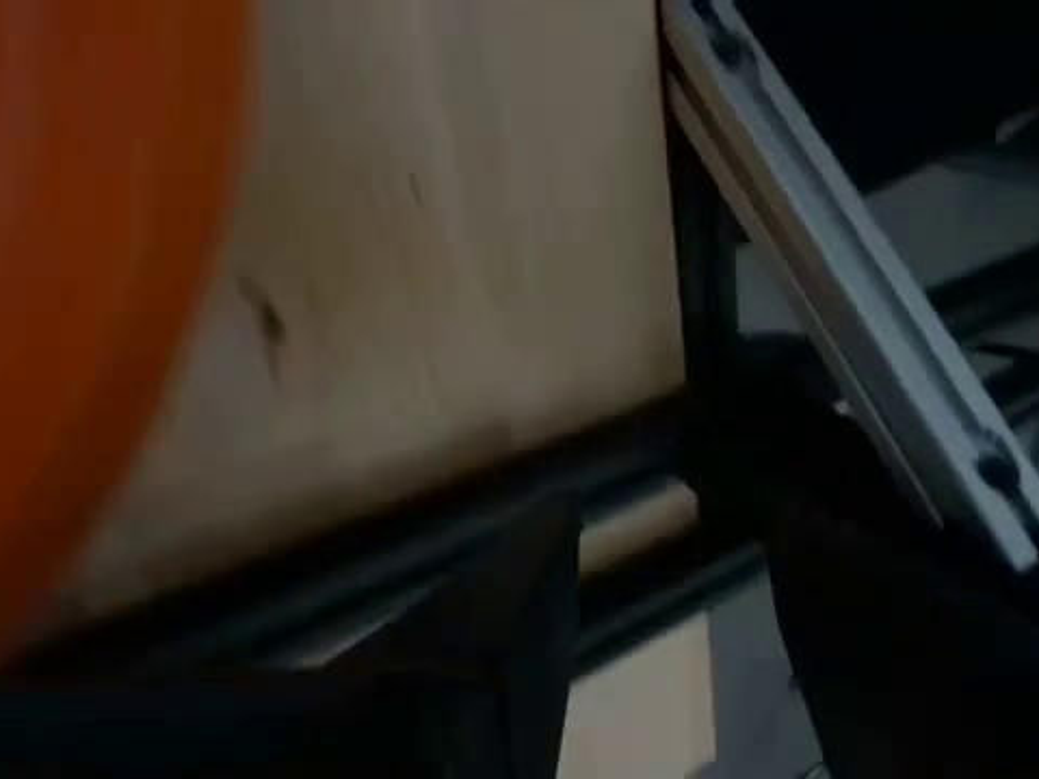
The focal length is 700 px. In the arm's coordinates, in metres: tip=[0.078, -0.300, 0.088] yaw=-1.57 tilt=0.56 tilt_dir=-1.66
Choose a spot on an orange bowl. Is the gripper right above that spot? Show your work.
Orange bowl: at (53, 325)
Spot straight below the gripper: (460, 348)
Gap right in the picture ≈ -0.084 m
Gap up in the picture ≈ 0.021 m
Picture right, in the arm's axes = (cos(yaw), sin(yaw)) = (cos(-1.57), sin(-1.57)) = (0.001, -1.000)
Picture up, in the arm's axes = (-sin(yaw), cos(yaw)) = (1.000, 0.001)
Move = gap right · picture right + gap up · picture up = -0.084 · (0.001, -1.000) + 0.021 · (1.000, 0.001) = (0.021, 0.084) m
Goal = tip + move = (0.078, -0.300) + (0.021, 0.084) = (0.099, -0.216) m
Distance to move = √(0.021² + 0.084²) = 0.087 m
Lined up (within 0.02 m)? 0.087 ≥ 0.02, so no
